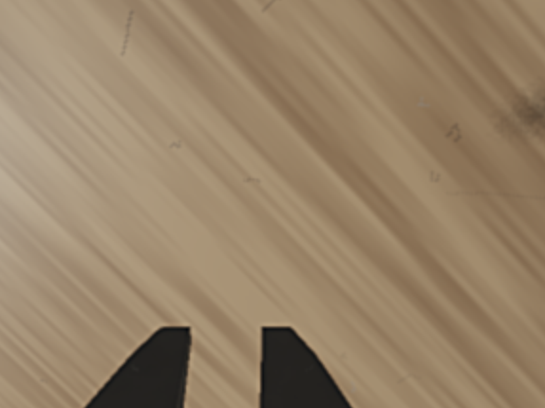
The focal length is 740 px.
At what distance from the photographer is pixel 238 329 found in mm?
202

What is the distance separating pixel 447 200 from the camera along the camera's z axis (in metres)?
0.173

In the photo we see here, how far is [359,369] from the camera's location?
0.198 metres

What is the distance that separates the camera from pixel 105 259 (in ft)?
0.663

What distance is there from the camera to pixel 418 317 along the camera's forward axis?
188 mm

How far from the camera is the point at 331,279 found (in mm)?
189
